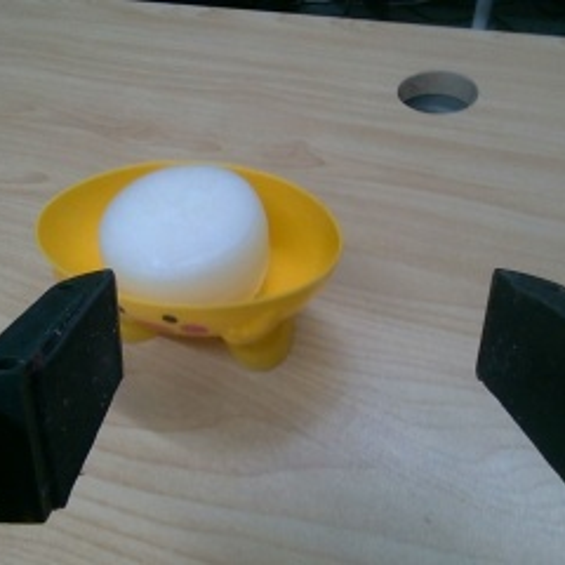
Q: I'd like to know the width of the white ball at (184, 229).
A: 62 millimeters
